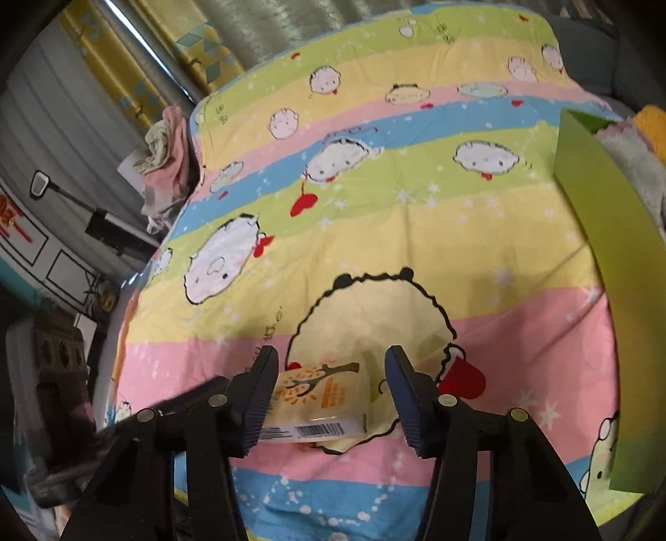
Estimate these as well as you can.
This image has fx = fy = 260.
Q1. I want to know how far the striped cartoon bedsheet at column 375, row 217 is from the camera.
A1. ~24.5 cm

Q2. Camera distance of pixel column 491, row 133?
A2. ~24.0 cm

Q3. Camera-to-pixel column 281, row 330 range?
A3. ~22.2 cm

Q4. Please report the distance between the lens and pixel column 121, row 287.
A4. ~168.8 cm

